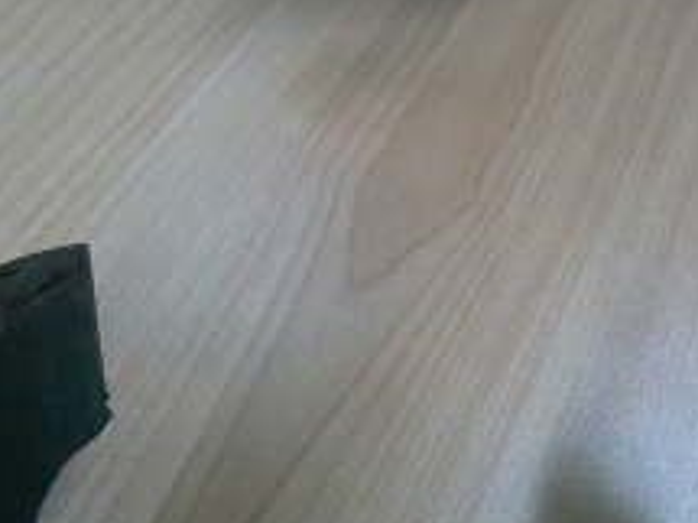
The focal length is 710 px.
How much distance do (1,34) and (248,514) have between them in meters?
0.13

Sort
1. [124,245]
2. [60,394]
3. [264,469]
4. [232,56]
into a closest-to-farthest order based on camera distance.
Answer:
1. [60,394]
2. [264,469]
3. [124,245]
4. [232,56]

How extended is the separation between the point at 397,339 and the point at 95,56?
0.322 feet

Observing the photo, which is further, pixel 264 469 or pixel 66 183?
pixel 66 183

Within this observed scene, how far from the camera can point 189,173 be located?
0.15 m

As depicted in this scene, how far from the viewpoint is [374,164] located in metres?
0.15

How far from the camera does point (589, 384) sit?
12.4 cm

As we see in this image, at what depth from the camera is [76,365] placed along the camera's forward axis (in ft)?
0.27

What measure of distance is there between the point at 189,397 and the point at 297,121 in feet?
0.21

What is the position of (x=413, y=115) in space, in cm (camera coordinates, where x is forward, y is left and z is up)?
(15.7, -1.5, 3.3)

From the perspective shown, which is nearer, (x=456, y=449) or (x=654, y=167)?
(x=456, y=449)

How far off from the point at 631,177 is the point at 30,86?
5.26 inches

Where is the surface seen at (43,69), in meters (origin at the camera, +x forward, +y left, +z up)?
(0.161, 0.069, 0.044)

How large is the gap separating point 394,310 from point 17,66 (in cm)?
10.4

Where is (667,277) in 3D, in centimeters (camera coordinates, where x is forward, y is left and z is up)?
(13.6, -6.2, -0.3)

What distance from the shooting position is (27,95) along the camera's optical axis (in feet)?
0.52

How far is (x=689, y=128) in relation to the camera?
0.16 m

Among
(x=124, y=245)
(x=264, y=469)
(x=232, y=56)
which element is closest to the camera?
(x=264, y=469)

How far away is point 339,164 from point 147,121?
0.04 metres

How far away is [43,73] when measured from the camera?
0.527ft

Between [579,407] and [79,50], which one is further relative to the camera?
[79,50]

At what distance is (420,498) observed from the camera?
0.373ft

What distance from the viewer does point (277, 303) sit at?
132 millimetres
